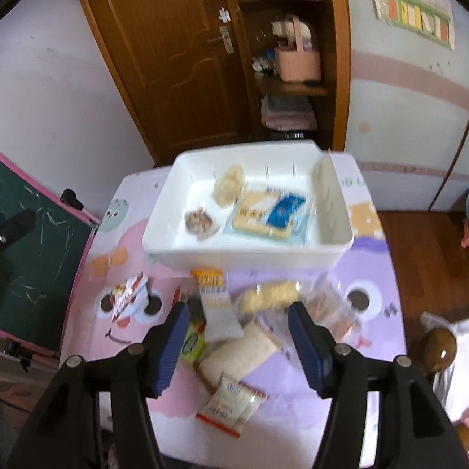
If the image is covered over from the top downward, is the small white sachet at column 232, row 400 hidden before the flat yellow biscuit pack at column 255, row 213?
no
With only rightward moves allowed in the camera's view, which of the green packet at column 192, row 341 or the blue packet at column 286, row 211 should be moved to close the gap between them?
the green packet
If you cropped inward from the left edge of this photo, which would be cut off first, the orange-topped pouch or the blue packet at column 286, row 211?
the orange-topped pouch
